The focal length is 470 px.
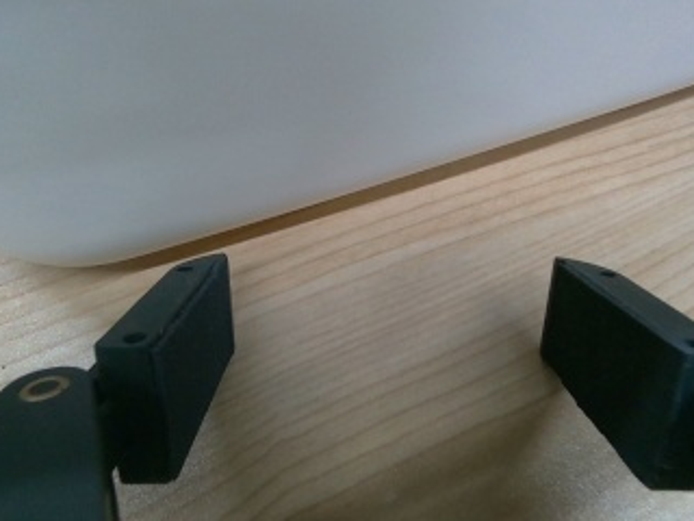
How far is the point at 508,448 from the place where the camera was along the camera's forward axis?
0.10 m

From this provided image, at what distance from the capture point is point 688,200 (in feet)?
0.41

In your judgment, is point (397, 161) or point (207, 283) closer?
point (207, 283)

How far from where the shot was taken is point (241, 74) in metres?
0.08

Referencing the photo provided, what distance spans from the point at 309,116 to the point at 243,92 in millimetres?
14

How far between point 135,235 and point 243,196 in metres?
0.03

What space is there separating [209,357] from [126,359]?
0.02 m

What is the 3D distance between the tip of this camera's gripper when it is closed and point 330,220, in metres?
0.02

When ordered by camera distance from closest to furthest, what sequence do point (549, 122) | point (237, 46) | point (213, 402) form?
point (237, 46) → point (213, 402) → point (549, 122)

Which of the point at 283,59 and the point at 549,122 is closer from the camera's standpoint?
the point at 283,59

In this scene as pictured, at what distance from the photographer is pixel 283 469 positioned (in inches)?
3.64

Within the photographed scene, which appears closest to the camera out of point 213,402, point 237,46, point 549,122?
point 237,46

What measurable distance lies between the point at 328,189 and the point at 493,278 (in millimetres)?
45

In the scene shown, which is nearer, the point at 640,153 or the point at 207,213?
the point at 207,213

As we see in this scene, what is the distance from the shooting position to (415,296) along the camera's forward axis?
111 mm

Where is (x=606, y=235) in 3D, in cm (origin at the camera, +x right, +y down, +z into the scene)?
(6.6, -0.6, 12.0)

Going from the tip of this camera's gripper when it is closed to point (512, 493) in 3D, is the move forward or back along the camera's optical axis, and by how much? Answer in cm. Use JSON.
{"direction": "back", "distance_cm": 2.2}

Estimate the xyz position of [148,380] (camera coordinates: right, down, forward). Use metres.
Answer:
(-0.027, 0.017, 0.064)

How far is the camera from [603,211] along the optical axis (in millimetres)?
124

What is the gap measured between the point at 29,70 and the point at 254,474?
0.261ft

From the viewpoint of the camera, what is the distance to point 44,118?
2.92 inches

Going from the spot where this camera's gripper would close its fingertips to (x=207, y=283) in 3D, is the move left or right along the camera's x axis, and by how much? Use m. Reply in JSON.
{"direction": "left", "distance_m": 0.034}

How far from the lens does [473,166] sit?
131mm

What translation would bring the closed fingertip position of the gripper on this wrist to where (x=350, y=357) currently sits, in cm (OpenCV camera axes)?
(-0.8, 1.5, -0.9)

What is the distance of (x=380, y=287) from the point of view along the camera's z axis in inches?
4.42

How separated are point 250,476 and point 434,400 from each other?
4.0cm

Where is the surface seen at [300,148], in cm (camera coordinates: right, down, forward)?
(-1.0, -2.3, 9.7)
